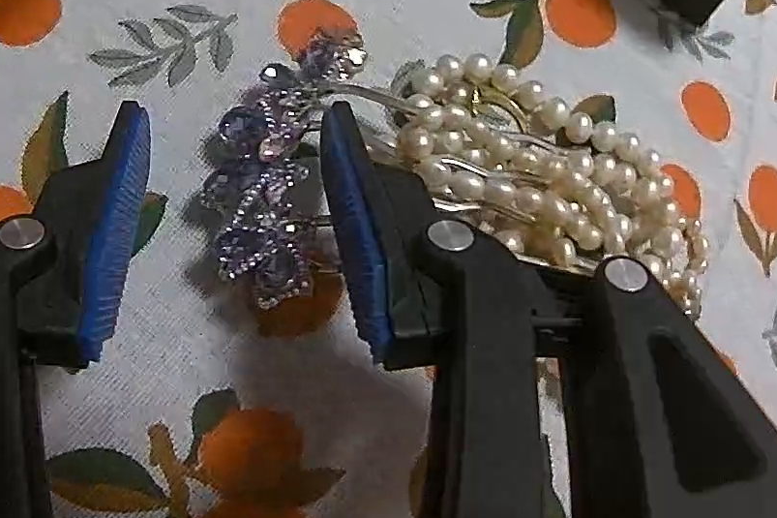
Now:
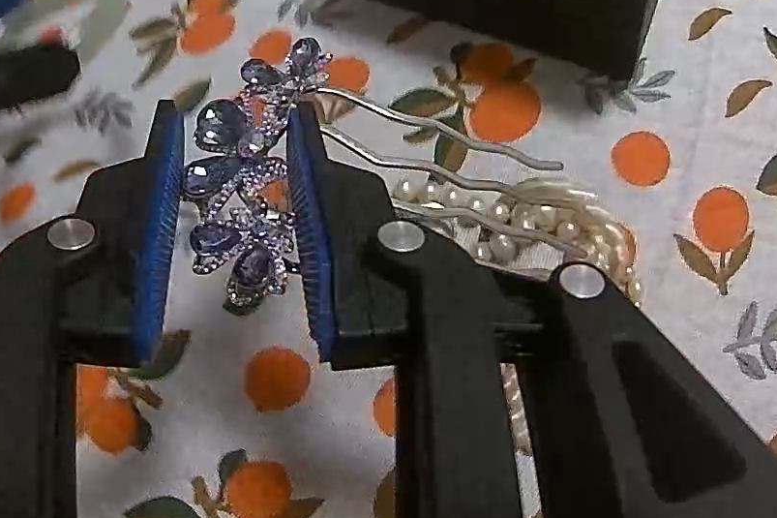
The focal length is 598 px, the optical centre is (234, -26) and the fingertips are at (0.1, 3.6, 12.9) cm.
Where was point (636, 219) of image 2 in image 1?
[702, 172]
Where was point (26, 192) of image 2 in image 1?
out of view
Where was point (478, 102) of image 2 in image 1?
out of view
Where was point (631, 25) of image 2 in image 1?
out of view
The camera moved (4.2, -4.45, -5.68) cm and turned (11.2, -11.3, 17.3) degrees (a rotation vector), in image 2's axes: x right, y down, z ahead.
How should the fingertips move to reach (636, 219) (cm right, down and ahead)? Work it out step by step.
Match in image 1: (702, 172)
Lens distortion: too large to triangulate
Estimated depth ≈ 14.1 cm
Right of the camera ≈ 12.3 cm
Down from the camera ≈ 7.5 cm
Offset = (right, down, depth) - fingertips = (12.3, 7.5, 14.1) - (0.1, 3.6, 12.9) = (12.2, 3.9, 1.2) cm
Would the fingertips close on that exact spot? no
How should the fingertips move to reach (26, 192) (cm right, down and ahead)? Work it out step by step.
Match in image 1: out of view, so can't triangulate
Estimated depth ≈ 24.1 cm
Right of the camera ≈ -9.2 cm
Down from the camera ≈ 9.6 cm
Offset = (right, down, depth) - fingertips = (-9.2, 9.6, 24.1) - (0.1, 3.6, 12.9) = (-9.3, 6.0, 11.2) cm
Would the fingertips close on that exact spot? no
